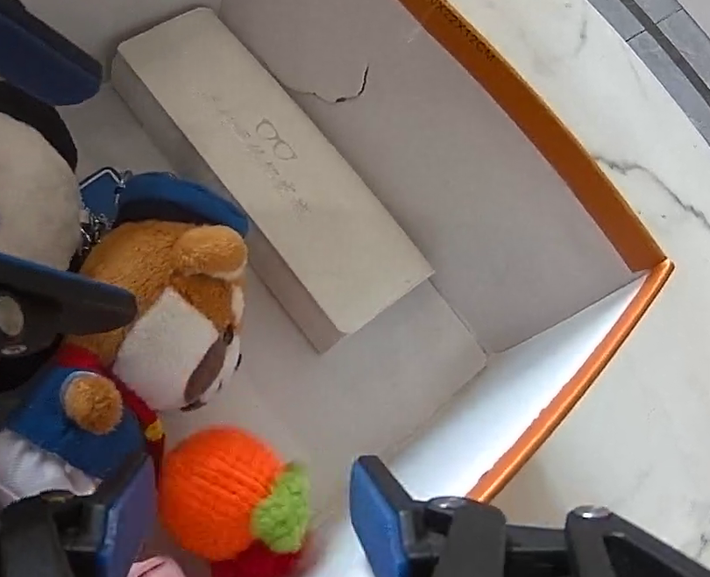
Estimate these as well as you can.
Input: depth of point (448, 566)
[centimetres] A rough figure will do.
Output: About 8cm.
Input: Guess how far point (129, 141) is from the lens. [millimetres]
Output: About 264mm.
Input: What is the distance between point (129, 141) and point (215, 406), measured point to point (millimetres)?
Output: About 118mm.
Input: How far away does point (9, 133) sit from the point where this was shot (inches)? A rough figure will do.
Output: About 7in.
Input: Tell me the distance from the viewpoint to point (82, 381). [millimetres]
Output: About 157mm.
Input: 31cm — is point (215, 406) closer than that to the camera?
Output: Yes.
